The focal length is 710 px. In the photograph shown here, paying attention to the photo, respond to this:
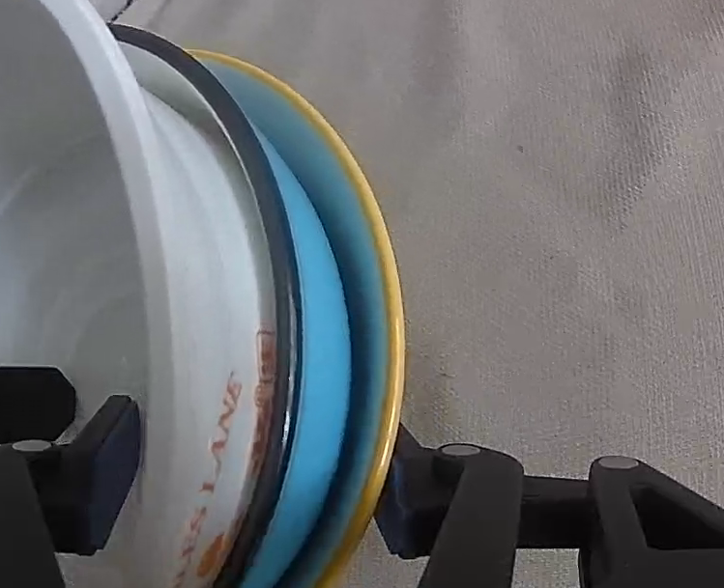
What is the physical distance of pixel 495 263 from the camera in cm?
22.4

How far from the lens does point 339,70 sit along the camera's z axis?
0.973 ft

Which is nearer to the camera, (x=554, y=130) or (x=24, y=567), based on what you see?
(x=24, y=567)

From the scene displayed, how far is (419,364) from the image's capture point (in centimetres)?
22.5

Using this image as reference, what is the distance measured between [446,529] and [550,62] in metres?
0.203

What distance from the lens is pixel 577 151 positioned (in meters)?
0.223

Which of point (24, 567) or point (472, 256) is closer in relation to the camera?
point (24, 567)

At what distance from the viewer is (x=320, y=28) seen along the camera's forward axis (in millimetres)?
315

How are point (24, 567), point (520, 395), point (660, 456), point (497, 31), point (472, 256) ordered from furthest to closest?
1. point (497, 31)
2. point (472, 256)
3. point (520, 395)
4. point (660, 456)
5. point (24, 567)

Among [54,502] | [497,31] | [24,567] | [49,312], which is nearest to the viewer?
[24,567]

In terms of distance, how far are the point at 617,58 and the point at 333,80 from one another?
0.122 meters

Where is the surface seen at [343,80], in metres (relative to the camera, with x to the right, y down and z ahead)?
(-0.006, -0.088, 0.292)

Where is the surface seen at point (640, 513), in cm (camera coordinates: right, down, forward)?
(3.6, 2.8, 8.4)

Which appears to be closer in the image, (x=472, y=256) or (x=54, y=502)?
(x=54, y=502)

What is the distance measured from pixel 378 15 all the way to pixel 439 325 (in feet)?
0.487

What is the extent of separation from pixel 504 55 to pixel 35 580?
23.9 cm

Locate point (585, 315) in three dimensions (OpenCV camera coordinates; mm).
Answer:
(65, 7, 203)

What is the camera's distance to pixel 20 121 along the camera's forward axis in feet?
0.436

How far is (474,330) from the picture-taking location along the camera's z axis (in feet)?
0.721

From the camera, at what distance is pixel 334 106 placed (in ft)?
0.947

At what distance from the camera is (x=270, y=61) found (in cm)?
32.5

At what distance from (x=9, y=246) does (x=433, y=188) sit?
144 millimetres

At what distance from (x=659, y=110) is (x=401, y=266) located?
3.95 inches
